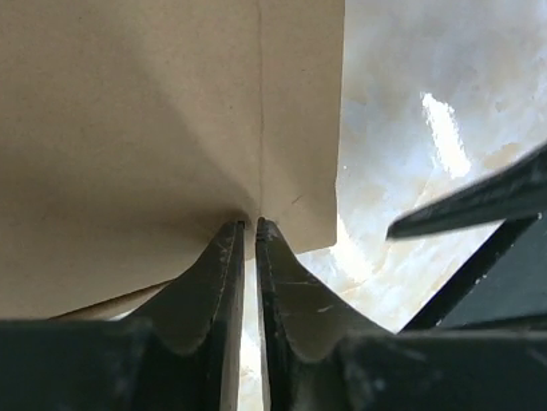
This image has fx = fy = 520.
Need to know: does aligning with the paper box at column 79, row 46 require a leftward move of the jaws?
Yes
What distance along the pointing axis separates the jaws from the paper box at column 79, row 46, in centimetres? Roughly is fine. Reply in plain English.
The paper box at column 79, row 46 lies ahead of the gripper tips, along the gripper axis, by 1 cm.
